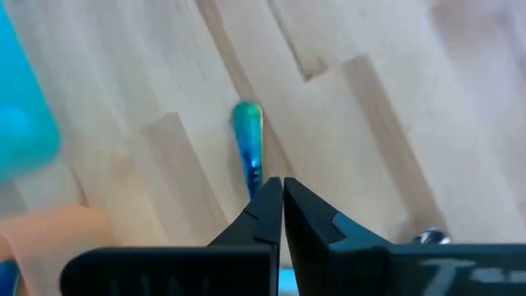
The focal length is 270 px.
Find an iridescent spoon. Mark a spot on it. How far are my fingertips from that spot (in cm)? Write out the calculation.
Where the fingertips would meet: pixel (287, 194), depth ≈ 10.9 cm
Iridescent spoon: pixel (247, 114), depth ≈ 17.6 cm
Forward = object depth - fingertip depth = 17.6 - 10.9 = 6.7 cm
Right of the fingertips ≈ -2.0 cm
Down from the fingertips ≈ -4.1 cm
Total distance = sqrt(forward^2 + right^2 + down^2) = sqrt(6.7^2 + (-2.0)^2 + (-4.1)^2) = 8.1 cm
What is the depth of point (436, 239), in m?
0.171
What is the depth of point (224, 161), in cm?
18.2
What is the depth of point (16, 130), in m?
0.186
